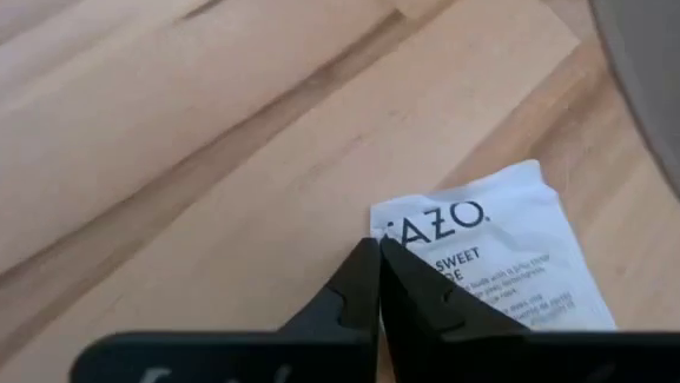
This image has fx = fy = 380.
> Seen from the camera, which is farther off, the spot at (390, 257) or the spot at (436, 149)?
the spot at (436, 149)
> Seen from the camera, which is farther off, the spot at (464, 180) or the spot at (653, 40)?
the spot at (653, 40)
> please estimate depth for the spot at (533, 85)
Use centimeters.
roughly 13.6 centimetres
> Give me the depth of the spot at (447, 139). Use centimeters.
roughly 12.5 centimetres
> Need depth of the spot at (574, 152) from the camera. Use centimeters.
roughly 13.3 centimetres
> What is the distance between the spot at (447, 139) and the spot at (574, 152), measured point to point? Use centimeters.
roughly 4.9 centimetres
